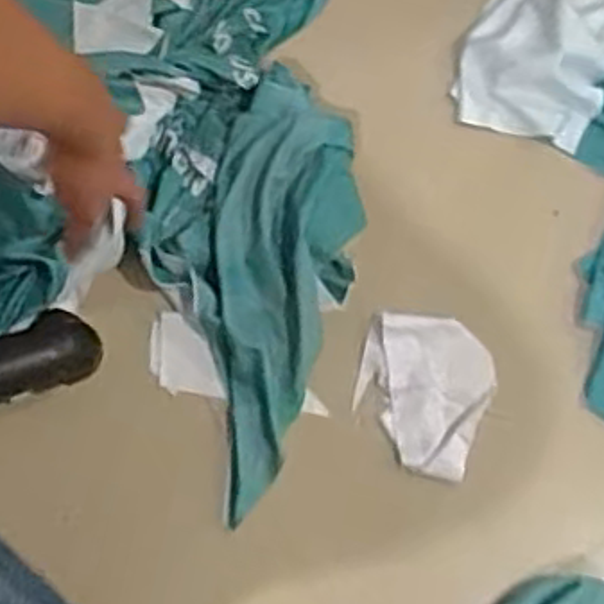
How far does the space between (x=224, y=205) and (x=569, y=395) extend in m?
0.34

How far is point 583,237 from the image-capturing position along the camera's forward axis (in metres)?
0.96

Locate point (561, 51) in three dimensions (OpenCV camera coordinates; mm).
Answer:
(239, -232, 938)

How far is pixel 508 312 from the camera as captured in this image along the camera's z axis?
93.0 cm

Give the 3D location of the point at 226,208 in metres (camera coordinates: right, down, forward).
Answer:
(-0.067, -0.084, 0.909)

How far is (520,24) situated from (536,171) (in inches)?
5.81

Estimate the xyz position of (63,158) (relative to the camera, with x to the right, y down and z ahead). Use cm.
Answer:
(-14.9, -9.0, 62.7)

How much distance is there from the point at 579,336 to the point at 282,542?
1.038 feet

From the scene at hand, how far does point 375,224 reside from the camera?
0.93 meters

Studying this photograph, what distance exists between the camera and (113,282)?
0.89m

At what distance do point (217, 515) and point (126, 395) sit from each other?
12.3cm

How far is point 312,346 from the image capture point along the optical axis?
888 mm

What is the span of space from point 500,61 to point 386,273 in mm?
230

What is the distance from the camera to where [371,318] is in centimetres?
90.6

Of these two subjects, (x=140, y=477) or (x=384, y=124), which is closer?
(x=140, y=477)

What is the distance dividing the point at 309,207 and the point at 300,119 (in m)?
0.08

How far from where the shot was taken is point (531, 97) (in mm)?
958

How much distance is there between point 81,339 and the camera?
31.31 inches

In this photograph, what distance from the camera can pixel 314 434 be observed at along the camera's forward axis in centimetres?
88.3
